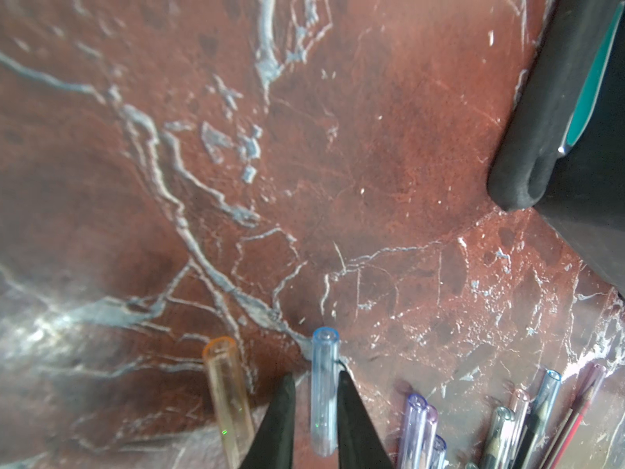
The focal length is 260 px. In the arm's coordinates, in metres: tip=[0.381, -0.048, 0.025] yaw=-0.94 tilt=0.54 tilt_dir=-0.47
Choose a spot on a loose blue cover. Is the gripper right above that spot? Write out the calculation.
Loose blue cover: pixel (324, 390)
Where the gripper would land: (314, 380)
Gap right in the image ≈ 0.004 m
Gap up in the image ≈ -0.004 m
Image right, in the arm's axes = (cos(yaw), sin(yaw)) = (cos(-0.94), sin(-0.94)) = (0.590, -0.808)
Image up, in the arm's axes = (-sin(yaw), cos(yaw)) = (0.808, 0.590)
Move = gap right × image right + gap up × image up = 0.004 × (0.590, -0.808) + (-0.004) × (0.808, 0.590) = (-0.001, -0.006) m
Target = tip + move = (0.381, -0.048) + (-0.001, -0.006) = (0.380, -0.054) m
Length of the move = √((-0.001)² + (-0.006)²) = 0.006 m
Lined up (within 0.02 m)? 0.006 < 0.02, so yes
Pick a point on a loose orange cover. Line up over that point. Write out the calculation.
Loose orange cover: pixel (227, 390)
Where the gripper would land: (314, 380)
Gap right in the image ≈ -0.030 m
Gap up in the image ≈ 0.008 m (as if seen from straight overhead; perspective puts the point's pixel below the landing spot)
Image right, in the arm's axes = (cos(yaw), sin(yaw)) = (cos(-0.94), sin(-0.94)) = (0.590, -0.808)
Image up, in the arm's axes = (-sin(yaw), cos(yaw)) = (0.808, 0.590)
Move = gap right × image right + gap up × image up = -0.030 × (0.590, -0.808) + 0.008 × (0.808, 0.590) = (-0.011, 0.029) m
Target = tip + move = (0.381, -0.048) + (-0.011, 0.029) = (0.370, -0.019) m
Length of the move = √((-0.011)² + 0.029²) = 0.031 m
Lined up before moving (within 0.02 m)? 0.031 ≥ 0.02, so no
